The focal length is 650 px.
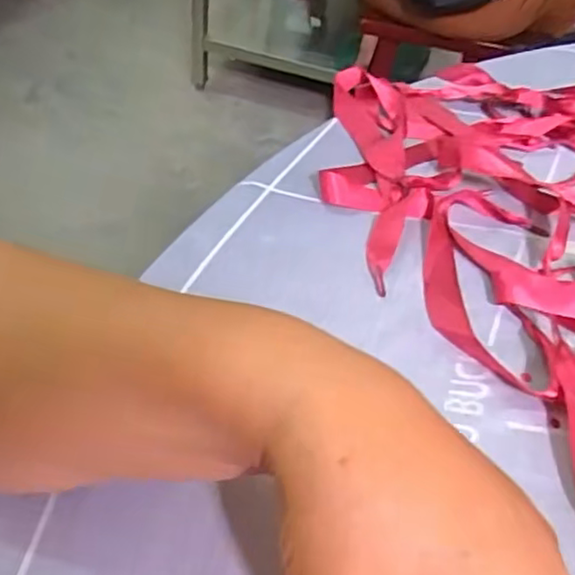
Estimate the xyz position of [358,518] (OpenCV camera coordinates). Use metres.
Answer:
(0.018, 0.059, 0.170)

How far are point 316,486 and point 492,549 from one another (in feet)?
0.16

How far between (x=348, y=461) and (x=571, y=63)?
600mm

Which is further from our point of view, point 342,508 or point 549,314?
point 549,314

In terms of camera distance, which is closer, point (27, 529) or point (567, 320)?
point (27, 529)

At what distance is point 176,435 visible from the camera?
0.22 m

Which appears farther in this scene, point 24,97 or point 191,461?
point 24,97

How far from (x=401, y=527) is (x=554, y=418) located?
184mm

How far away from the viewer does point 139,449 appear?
0.23 m

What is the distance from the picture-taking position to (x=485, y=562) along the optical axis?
0.17 metres

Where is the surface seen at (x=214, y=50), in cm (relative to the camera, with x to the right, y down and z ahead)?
(-24.5, -80.3, 214.9)

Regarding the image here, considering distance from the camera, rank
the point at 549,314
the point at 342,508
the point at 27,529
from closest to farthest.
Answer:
the point at 342,508 < the point at 27,529 < the point at 549,314

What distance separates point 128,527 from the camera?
0.883ft

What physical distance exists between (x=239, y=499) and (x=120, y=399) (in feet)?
0.31

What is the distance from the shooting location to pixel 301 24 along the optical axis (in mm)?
2257

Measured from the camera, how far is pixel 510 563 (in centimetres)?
17.1

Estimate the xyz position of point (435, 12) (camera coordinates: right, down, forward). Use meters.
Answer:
(0.320, -0.595, 1.368)

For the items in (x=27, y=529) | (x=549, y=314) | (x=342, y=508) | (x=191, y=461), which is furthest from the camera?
(x=549, y=314)

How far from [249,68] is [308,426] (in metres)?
2.19

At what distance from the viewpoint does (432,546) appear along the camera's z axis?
16.9cm

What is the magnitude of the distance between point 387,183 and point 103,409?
0.27 m

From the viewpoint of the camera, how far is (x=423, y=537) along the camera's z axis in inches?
6.65

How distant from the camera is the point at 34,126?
2.06m
